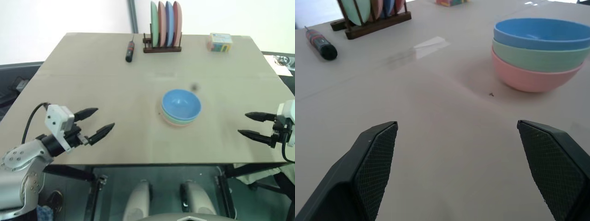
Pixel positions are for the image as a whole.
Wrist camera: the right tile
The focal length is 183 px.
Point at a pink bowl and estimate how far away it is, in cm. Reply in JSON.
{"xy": [528, 79], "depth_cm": 24.5}
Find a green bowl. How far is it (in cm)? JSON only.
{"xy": [537, 57], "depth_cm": 22.1}
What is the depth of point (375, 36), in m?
0.500
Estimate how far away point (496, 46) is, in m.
0.258
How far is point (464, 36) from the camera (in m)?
0.456
